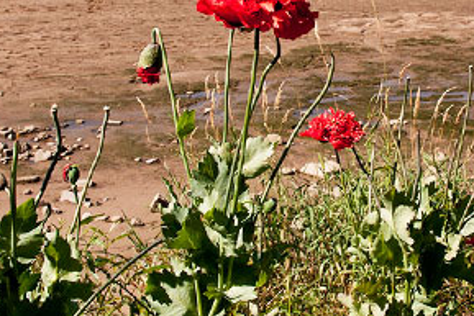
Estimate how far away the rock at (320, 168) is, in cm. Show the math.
Edge pixels: (299, 171), (341, 168)
Real size: about 33.7 cm
Size in the image = sqrt((341 - 299)^2 + (171 - 168)^2) = 42 px
Focal length: about 770 px
Distance from the camera = focal length * real size / size in the image = 770 * 33.7 / 42 = 617.8 cm
